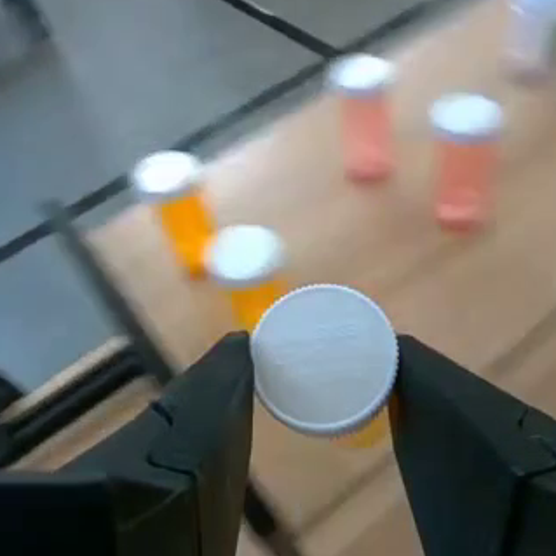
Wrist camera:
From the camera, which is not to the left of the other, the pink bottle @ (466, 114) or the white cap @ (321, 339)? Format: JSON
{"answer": "the pink bottle"}
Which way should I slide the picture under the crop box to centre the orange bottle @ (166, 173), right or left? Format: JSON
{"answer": "right"}
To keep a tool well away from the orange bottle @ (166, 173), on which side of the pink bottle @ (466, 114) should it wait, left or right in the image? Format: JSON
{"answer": "right"}
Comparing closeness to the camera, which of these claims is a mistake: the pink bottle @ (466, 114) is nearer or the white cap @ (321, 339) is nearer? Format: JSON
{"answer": "the pink bottle is nearer"}
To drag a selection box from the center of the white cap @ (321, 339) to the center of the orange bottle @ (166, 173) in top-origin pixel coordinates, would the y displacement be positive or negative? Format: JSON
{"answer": "negative"}
